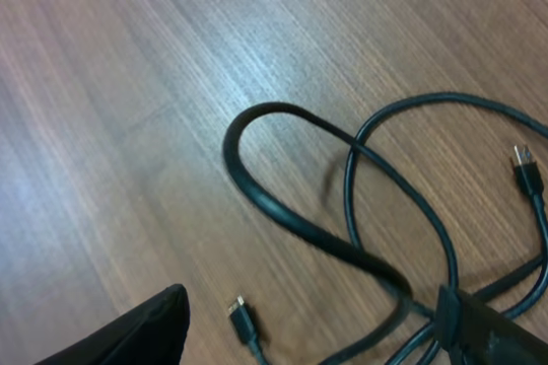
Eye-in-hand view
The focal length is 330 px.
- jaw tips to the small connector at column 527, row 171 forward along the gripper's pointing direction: 11.8 cm
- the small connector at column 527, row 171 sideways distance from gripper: right by 13.1 cm
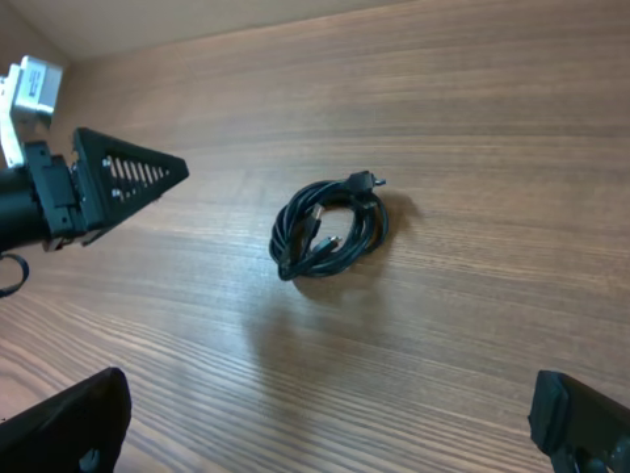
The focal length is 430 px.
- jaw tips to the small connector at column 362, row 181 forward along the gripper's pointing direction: 31.8 cm
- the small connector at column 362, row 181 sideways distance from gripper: right by 2.2 cm
